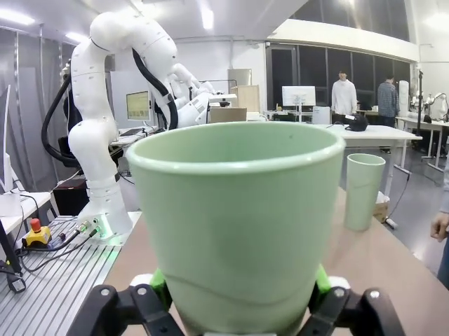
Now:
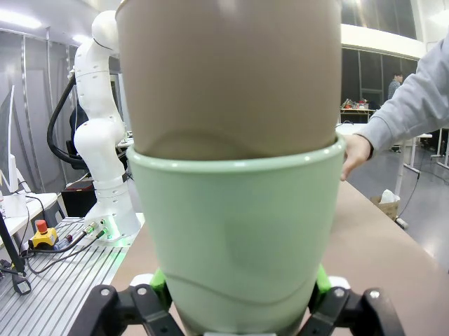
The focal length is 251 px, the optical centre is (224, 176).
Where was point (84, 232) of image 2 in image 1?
[77, 231]
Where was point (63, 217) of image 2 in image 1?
[55, 215]
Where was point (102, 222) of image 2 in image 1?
[94, 220]
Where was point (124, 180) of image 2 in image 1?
[117, 180]
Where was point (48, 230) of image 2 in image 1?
[42, 229]
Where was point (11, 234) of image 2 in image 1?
[7, 234]
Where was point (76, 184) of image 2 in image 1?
[67, 182]
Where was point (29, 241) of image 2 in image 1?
[23, 240]
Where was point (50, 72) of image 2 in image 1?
[43, 69]
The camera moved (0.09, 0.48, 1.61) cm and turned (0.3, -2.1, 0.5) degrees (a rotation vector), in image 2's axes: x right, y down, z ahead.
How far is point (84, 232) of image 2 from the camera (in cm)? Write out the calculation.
Match in image 1: (77, 231)
Lens distortion: too large to triangulate
Estimated depth: about 71.1 cm
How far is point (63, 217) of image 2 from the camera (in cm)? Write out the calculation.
Match in image 1: (55, 215)
Lens distortion: too large to triangulate
Estimated depth: about 97.4 cm
